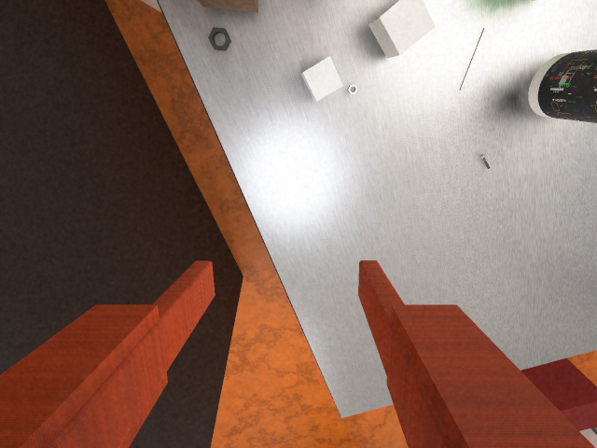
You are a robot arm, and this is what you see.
Which object, the cube @ (x=322, y=78) or the bolt @ (x=485, y=161), has more distance to the camera?
Answer:
The bolt.
depth from camera for the block @ (x=401, y=26)
Answer:
29.0cm.
depth from camera for the nut @ (x=355, y=89)
Answer:
34.2cm.
What's the camera's distance to the point at (x=327, y=60)?
Answer:
30.6cm.
